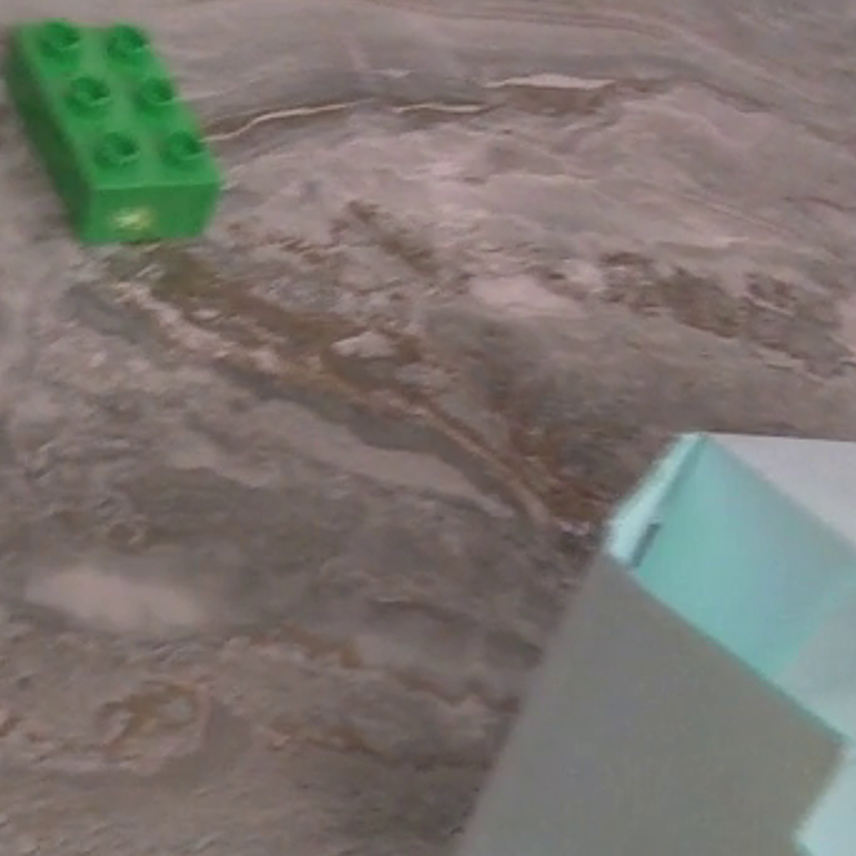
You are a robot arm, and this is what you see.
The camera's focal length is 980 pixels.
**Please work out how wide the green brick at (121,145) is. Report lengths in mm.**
To grasp the green brick at (121,145), the gripper must open about 34 mm.

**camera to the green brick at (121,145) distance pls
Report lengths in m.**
Relative to the camera, the green brick at (121,145) sits at a depth of 0.22 m.

